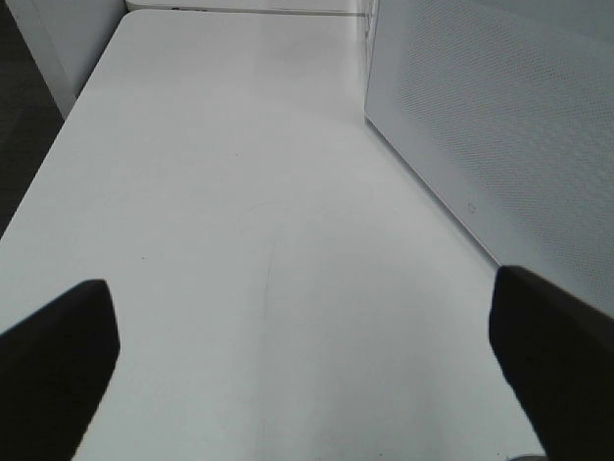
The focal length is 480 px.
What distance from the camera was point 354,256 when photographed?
442 millimetres

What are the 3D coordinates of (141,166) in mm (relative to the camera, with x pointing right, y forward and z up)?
(-174, 505, 67)

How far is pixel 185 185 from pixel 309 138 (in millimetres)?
146

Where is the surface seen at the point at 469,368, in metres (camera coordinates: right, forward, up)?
(0.125, 0.382, -0.106)

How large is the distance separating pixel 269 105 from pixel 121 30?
261mm

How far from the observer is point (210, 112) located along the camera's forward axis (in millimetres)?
559

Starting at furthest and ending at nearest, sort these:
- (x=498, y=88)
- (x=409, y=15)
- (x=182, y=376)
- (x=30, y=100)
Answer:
1. (x=30, y=100)
2. (x=409, y=15)
3. (x=182, y=376)
4. (x=498, y=88)

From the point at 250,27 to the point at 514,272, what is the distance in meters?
0.639

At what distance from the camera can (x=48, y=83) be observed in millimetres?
560

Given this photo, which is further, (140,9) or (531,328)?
(140,9)

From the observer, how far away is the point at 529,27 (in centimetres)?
30.3

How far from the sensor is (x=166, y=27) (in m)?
0.665

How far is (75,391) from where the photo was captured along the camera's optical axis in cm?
10.4

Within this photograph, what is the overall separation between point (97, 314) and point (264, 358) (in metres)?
0.283

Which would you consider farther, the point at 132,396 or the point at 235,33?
the point at 235,33

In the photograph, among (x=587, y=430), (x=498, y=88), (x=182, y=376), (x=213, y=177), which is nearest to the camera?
(x=587, y=430)

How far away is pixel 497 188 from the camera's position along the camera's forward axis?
1.263ft

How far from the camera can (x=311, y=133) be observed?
0.539 metres

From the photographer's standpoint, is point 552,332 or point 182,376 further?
point 182,376

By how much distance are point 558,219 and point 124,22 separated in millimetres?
615

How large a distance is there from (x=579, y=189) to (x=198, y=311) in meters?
0.296

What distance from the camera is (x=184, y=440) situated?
0.346 meters

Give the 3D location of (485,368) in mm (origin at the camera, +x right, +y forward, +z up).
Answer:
(137, 382, -106)
